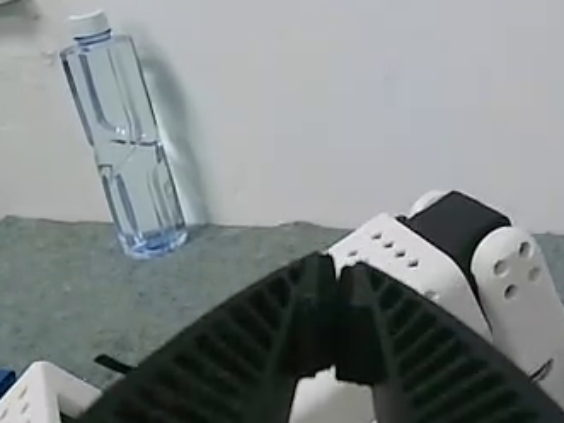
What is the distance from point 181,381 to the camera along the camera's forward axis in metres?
0.101

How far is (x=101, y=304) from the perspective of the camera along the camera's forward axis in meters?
0.688

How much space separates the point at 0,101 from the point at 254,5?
332 mm

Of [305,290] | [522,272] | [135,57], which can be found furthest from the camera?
[135,57]

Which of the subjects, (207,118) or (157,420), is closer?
(157,420)

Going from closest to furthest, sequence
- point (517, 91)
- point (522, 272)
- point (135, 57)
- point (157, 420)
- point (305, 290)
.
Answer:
point (157, 420) < point (305, 290) < point (522, 272) < point (517, 91) < point (135, 57)

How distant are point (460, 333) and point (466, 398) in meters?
0.014

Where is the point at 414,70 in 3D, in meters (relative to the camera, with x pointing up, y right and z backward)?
(0.114, 0.107, -0.612)

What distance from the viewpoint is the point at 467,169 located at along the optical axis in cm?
63.0

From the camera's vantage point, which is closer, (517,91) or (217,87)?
(517,91)

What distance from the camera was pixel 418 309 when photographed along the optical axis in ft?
0.378

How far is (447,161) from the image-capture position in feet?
2.086

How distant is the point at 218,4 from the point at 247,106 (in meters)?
0.095

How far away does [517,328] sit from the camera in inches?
9.59

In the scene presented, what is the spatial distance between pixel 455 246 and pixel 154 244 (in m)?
0.539

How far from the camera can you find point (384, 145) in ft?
2.158

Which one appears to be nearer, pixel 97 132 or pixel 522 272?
pixel 522 272

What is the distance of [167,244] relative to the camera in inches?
29.67

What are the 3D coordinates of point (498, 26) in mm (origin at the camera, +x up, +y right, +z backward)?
(141, 164, -562)

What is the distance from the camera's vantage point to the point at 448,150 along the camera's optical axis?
0.631 m

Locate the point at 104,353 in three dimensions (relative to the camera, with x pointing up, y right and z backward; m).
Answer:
(-0.105, -0.130, -0.618)

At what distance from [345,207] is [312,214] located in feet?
0.116

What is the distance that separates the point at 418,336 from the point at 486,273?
0.132m
